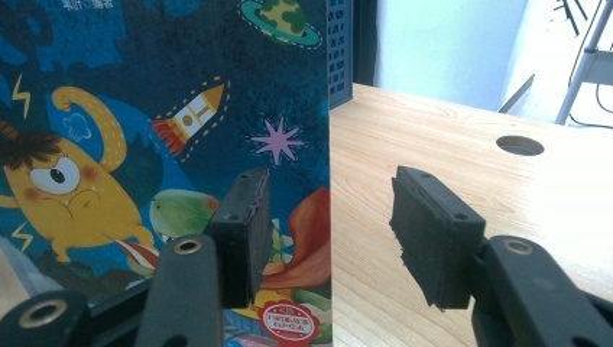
Less than 100 inches from the camera: is that where pixel <415, 67> is?
=> Yes
Less than 20 inches from the camera: is that where pixel <344, 195> is?
=> Yes
Less than 3.3 inches from the camera: is that where pixel <229, 71> is?
=> No
Less than 6.2 inches from the camera: is that where pixel <146, 57> is?
=> Yes
